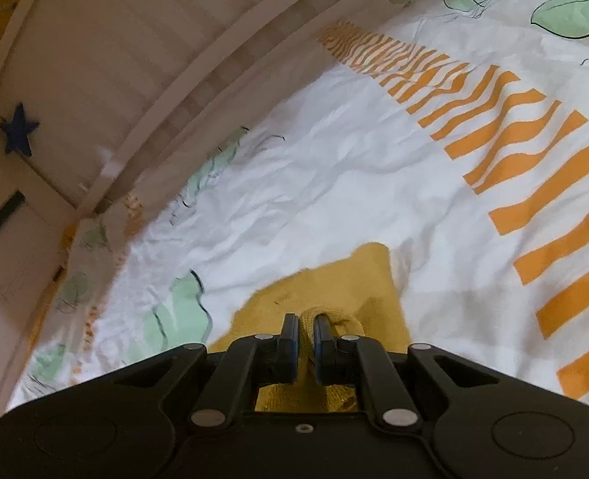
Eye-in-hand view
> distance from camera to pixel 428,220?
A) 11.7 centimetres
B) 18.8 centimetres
B)
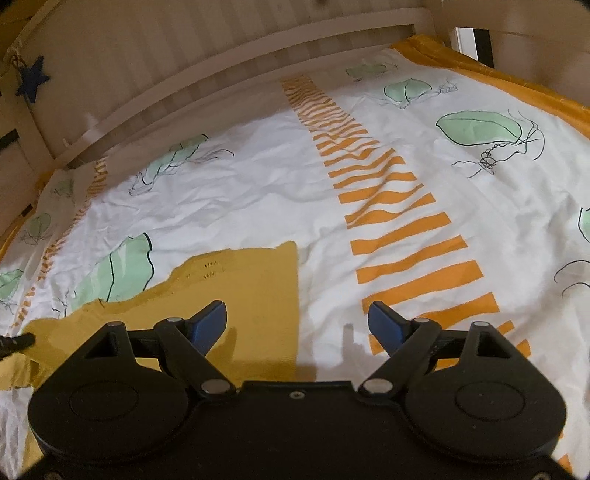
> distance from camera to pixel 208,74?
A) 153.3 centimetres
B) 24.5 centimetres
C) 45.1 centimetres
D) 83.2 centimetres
D)
